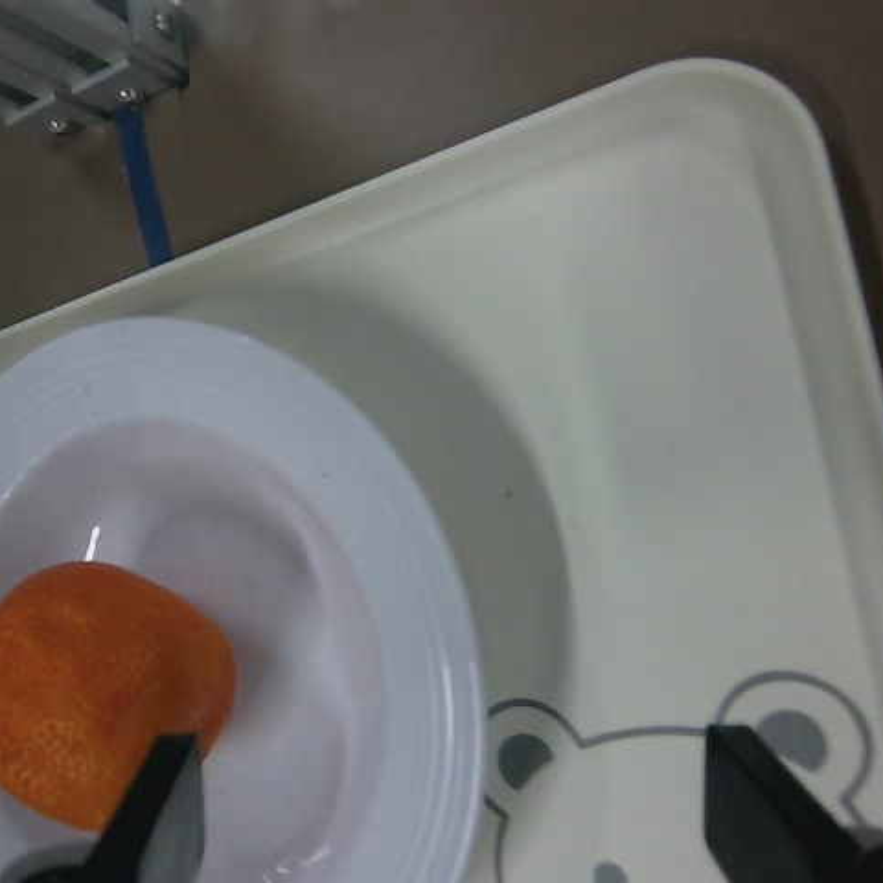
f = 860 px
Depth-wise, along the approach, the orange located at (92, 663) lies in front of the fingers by 7 centimeters.
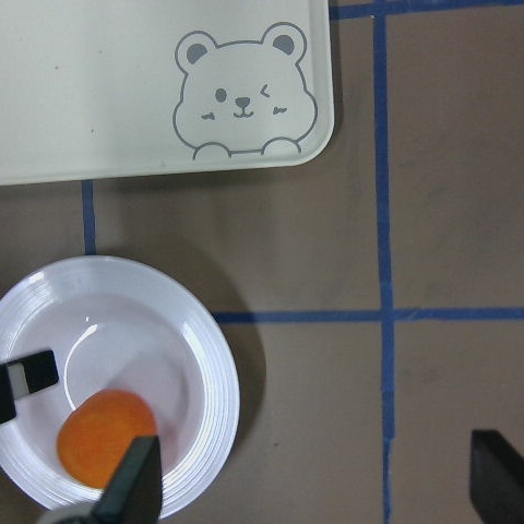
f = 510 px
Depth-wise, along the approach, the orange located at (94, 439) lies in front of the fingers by 21 centimeters.
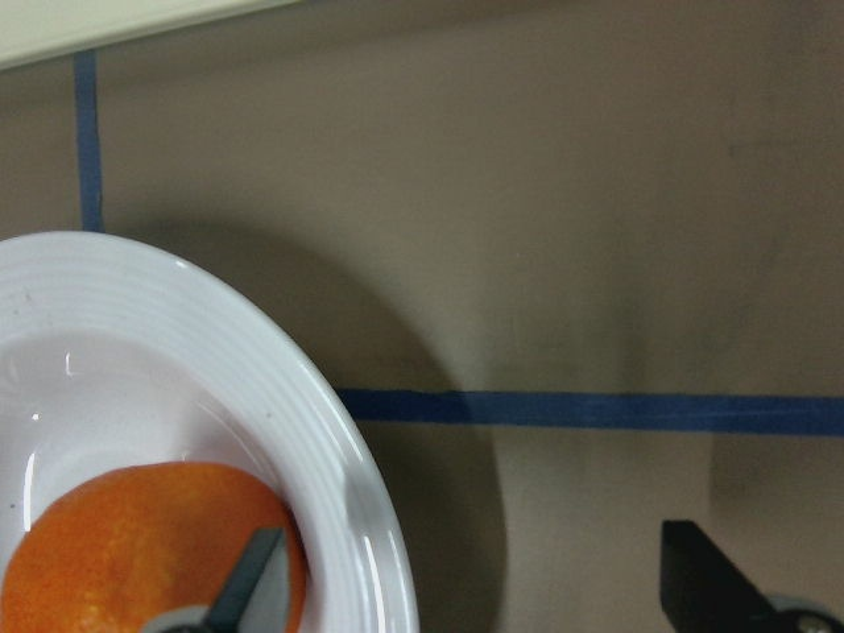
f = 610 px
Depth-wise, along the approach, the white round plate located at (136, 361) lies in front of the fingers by 4 centimeters.
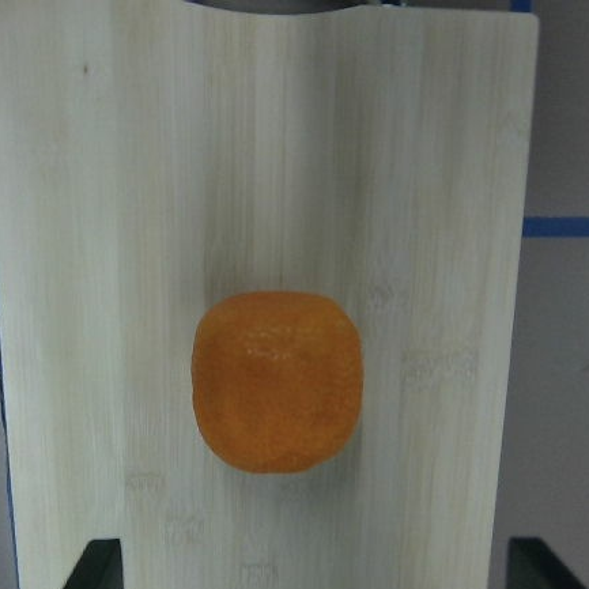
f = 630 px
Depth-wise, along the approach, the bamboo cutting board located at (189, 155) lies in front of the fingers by 13 centimeters.
